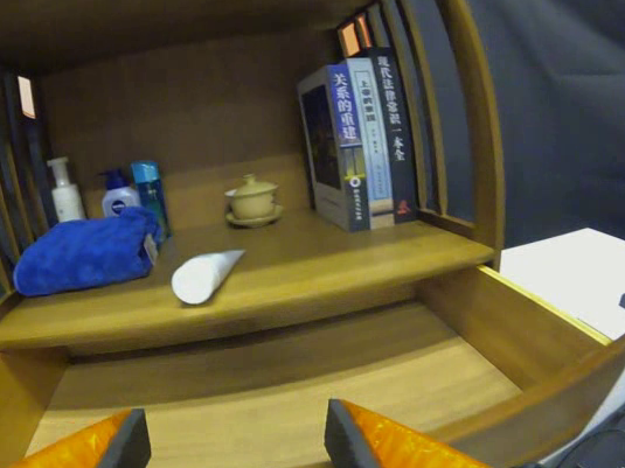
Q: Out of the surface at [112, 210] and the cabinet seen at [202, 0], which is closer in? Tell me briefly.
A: That's the cabinet seen at [202, 0].
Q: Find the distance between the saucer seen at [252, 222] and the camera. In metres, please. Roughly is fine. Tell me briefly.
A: 0.59 meters, roughly.
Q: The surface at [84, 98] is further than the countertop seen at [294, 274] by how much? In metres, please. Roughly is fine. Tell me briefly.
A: Close to 0.17 meters.
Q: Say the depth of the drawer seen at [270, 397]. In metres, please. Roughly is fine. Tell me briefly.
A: Estimated at 0.35 meters.
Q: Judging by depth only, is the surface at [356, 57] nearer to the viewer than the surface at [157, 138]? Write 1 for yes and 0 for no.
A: 1
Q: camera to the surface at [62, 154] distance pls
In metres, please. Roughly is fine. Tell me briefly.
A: I'd say 0.56 meters.
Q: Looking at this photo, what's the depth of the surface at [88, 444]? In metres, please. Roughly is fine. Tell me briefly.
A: The camera is 0.09 meters from the surface at [88, 444].
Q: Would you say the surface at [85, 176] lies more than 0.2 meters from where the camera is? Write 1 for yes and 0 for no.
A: 1
